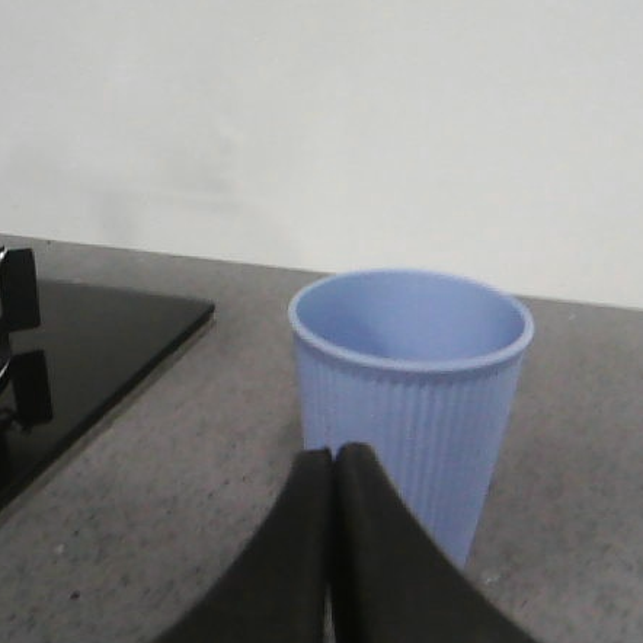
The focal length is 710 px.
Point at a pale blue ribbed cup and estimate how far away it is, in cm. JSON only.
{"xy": [428, 405], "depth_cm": 21.3}
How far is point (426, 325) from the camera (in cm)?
28.1
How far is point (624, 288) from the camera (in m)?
0.540
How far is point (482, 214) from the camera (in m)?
0.545
